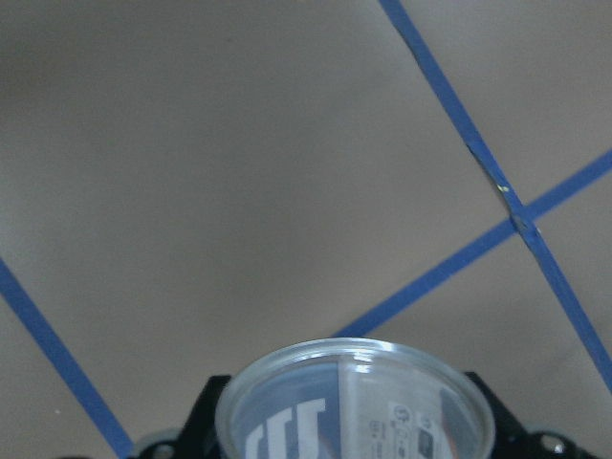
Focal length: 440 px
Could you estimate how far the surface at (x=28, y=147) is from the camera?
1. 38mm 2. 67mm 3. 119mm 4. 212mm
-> 4.
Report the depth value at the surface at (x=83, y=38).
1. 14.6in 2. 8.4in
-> 2.
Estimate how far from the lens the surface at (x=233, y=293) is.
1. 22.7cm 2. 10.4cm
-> 1.
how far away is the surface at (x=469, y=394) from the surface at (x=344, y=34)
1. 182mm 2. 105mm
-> 1.
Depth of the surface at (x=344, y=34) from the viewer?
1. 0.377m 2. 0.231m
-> 2.
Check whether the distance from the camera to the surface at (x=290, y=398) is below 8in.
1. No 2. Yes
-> 2.
